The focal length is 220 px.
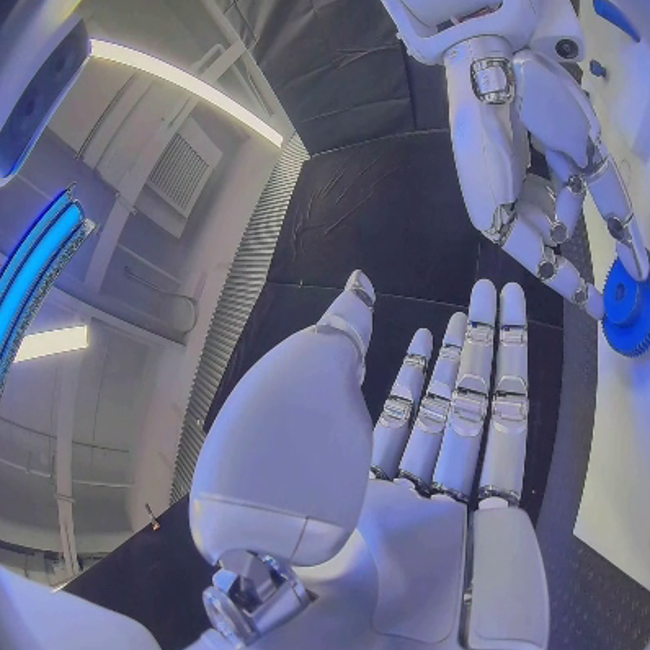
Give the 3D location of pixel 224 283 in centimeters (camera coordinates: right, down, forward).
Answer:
(-76.0, -25.9, 160.5)

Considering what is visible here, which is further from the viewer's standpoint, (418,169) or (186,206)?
(186,206)

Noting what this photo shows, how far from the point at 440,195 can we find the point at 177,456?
1.969 metres

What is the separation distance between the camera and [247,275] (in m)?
1.334

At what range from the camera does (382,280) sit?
0.720m

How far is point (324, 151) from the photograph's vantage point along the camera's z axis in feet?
3.668

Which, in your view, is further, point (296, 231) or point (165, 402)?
point (165, 402)

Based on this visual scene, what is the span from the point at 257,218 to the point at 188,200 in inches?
29.63

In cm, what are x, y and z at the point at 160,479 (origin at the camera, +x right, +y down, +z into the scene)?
(-125.2, 87.2, 125.5)

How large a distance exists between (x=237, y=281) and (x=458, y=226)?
49.22 inches

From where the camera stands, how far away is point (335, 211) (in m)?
0.926

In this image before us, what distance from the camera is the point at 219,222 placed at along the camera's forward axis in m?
1.666

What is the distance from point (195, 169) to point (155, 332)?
1.133m

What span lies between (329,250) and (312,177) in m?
0.449

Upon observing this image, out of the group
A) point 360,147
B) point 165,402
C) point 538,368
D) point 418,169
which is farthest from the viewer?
point 165,402

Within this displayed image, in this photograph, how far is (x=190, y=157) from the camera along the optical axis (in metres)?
1.569

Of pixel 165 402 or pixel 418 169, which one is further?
pixel 165 402

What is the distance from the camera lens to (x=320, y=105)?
909mm

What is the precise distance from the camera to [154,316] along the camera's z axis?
56.46 inches

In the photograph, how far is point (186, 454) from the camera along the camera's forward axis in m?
1.246

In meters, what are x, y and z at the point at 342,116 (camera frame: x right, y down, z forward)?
(0.062, -0.815, 0.920)

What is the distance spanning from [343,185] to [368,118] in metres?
0.301

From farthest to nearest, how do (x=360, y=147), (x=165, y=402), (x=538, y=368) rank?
1. (x=165, y=402)
2. (x=360, y=147)
3. (x=538, y=368)
